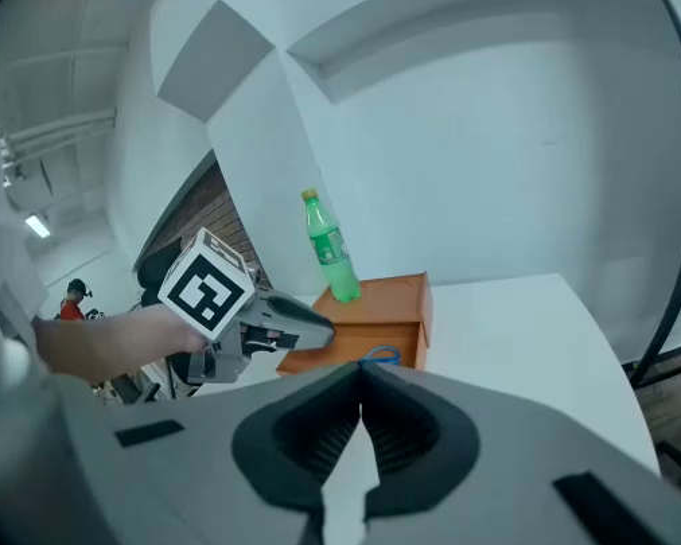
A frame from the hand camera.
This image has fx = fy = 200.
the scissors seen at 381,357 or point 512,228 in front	scissors seen at 381,357
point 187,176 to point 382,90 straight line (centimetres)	98.1
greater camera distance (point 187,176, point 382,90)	point 187,176
